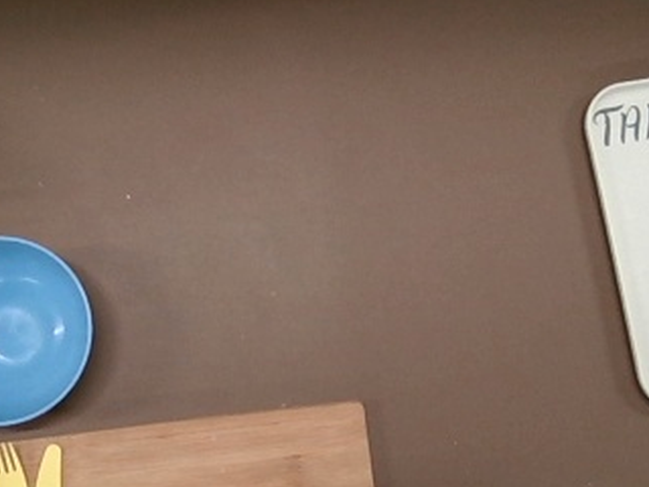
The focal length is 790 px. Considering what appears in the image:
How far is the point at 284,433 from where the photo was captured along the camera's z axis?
58.7cm

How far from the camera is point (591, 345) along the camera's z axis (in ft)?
2.10

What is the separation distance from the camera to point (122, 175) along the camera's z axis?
2.015 feet

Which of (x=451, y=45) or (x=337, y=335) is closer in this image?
(x=337, y=335)

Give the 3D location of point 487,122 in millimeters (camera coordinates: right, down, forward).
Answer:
(130, -97, 658)

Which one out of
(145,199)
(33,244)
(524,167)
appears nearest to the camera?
(33,244)

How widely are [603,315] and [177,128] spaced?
0.37 m

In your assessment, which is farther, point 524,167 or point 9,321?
point 524,167

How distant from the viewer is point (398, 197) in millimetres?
640

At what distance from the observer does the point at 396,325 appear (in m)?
0.62

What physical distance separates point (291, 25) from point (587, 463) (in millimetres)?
419

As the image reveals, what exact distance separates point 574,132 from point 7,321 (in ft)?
1.56

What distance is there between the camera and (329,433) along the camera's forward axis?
59.1 cm

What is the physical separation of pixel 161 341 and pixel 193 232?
0.09 m

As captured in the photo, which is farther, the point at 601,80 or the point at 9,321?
the point at 601,80

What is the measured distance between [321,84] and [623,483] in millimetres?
394

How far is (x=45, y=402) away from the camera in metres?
0.55

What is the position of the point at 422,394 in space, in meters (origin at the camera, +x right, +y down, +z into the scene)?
(0.075, 0.118, 0.619)

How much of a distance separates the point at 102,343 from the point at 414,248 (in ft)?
0.84

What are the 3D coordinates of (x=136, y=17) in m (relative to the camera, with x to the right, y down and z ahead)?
(-0.153, -0.184, 0.634)

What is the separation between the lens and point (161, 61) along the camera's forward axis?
24.86 inches

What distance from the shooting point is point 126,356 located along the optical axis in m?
0.59

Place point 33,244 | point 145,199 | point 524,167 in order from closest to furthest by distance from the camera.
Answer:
point 33,244, point 145,199, point 524,167
